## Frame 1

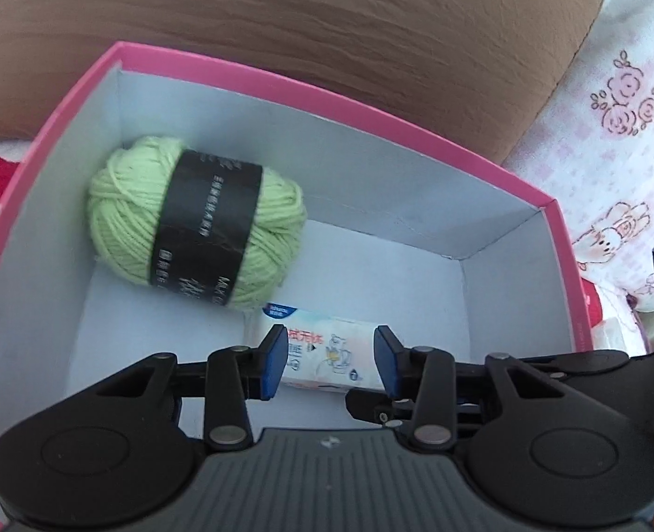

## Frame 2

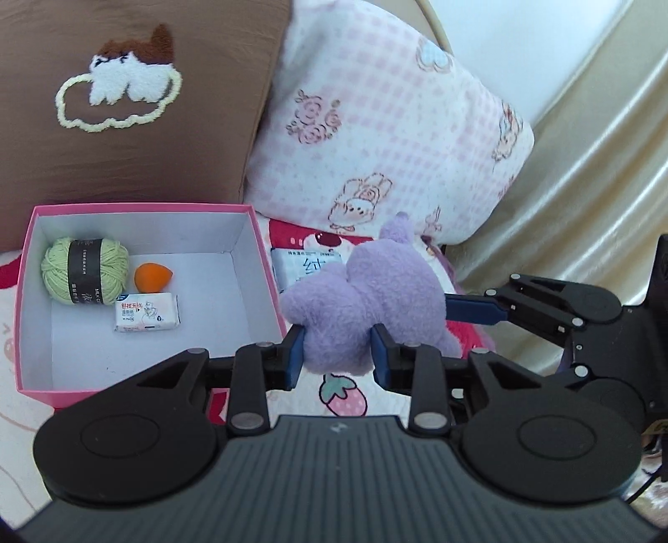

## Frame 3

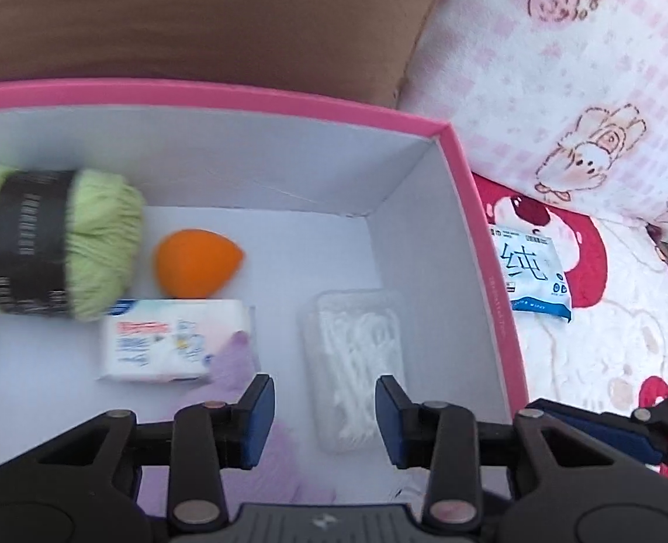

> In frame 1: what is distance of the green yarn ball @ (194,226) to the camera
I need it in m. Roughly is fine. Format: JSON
{"answer_m": 0.14}
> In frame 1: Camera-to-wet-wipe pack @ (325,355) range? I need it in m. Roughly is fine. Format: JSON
{"answer_m": 0.19}
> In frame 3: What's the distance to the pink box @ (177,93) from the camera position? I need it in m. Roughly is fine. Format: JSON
{"answer_m": 0.18}
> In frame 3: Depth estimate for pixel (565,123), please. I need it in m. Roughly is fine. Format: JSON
{"answer_m": 0.32}
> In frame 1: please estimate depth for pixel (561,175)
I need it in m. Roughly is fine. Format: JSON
{"answer_m": 0.27}
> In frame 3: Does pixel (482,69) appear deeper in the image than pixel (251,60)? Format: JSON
{"answer": true}
